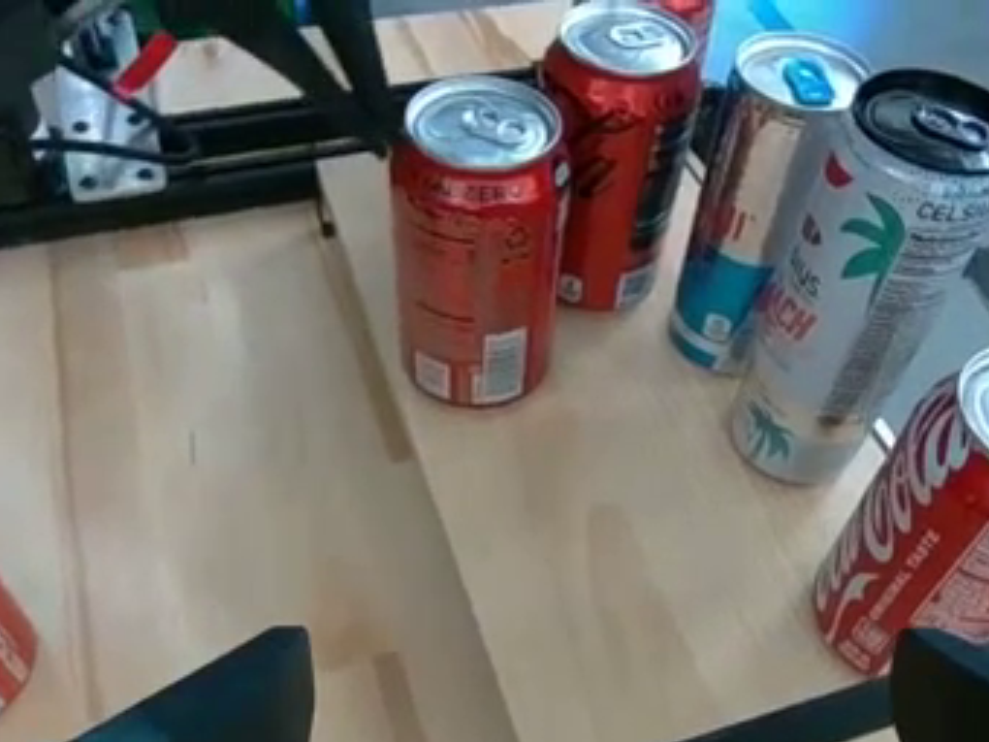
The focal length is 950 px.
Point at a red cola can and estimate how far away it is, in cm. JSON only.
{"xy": [475, 161], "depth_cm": 31.5}
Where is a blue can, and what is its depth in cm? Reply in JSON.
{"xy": [798, 74], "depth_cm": 33.6}
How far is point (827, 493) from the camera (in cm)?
39.6
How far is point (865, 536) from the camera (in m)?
0.311
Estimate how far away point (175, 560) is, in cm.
41.0
